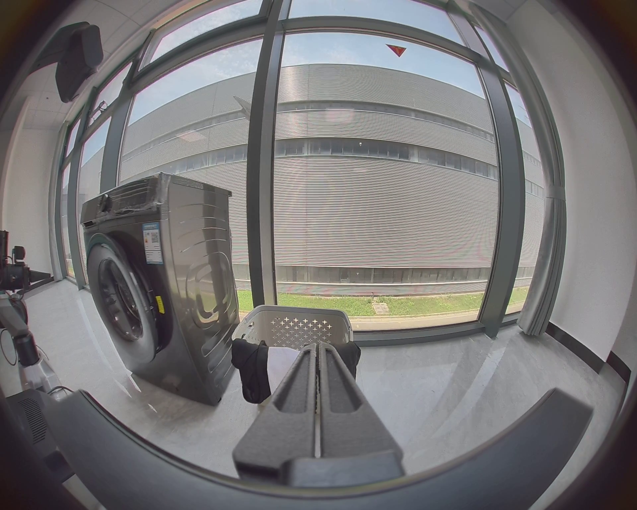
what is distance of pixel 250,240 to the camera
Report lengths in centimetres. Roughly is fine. 73 cm.
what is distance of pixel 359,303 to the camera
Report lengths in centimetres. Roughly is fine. 93 cm.
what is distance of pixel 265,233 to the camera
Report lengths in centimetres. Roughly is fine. 77 cm.
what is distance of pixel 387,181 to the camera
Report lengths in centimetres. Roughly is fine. 79 cm.
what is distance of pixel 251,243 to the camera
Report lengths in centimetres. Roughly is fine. 74 cm.
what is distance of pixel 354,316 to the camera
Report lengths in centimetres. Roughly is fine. 94 cm.
